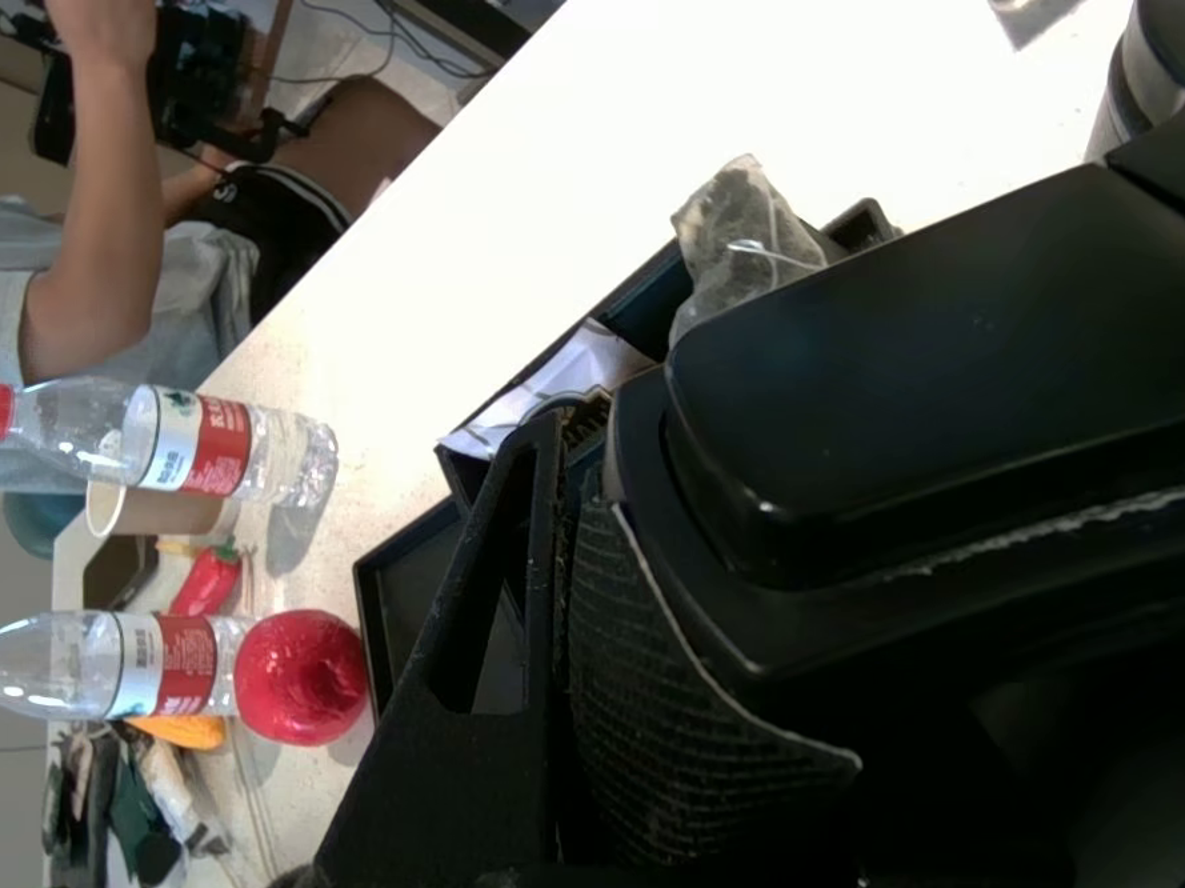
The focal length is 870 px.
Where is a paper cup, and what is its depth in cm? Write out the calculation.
Pixel: (131, 511)
Opposite edges: (86, 507), (218, 524)
Span in the image = √((218 - 86)² + (524 - 507)²) = 133 px
True span ≈ 9.8 cm
Depth = focal length × true span / span in the image = 870 × 9.8 / 133 = 64.1 cm
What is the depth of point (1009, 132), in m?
0.30
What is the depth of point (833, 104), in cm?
34.8
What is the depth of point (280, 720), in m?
0.48
